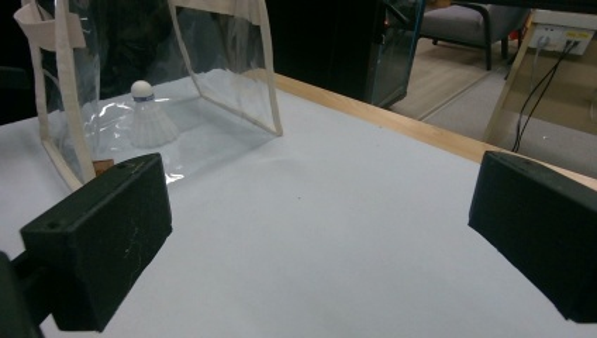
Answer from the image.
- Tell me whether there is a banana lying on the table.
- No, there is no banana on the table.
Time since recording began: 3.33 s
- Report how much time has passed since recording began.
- 3.33 seconds have passed since recording began.
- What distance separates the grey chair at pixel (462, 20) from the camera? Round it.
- 296 cm.
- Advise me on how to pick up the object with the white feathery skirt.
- Grip it gently by its rounded tip so the skirt doesn't get crushed or bent.
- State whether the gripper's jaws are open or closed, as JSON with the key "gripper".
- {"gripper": "open"}
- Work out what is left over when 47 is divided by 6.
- A remainder of 5
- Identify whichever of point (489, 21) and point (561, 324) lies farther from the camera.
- Point (489, 21).
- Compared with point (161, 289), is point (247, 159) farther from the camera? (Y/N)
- Y.
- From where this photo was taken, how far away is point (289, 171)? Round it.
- 37 cm.
